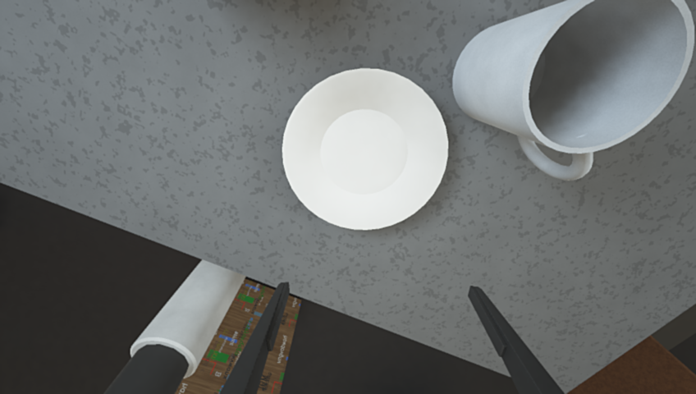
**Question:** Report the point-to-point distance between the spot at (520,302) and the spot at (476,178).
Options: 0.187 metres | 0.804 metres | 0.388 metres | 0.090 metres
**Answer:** 0.187 metres

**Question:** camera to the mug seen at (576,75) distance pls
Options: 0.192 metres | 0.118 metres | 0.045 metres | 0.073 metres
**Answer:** 0.192 metres

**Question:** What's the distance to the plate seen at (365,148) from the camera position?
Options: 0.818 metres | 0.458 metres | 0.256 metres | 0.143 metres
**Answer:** 0.256 metres

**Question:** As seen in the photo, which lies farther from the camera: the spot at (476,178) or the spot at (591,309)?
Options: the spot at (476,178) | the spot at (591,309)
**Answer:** the spot at (591,309)

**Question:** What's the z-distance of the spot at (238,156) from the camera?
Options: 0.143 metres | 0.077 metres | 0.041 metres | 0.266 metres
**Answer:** 0.266 metres

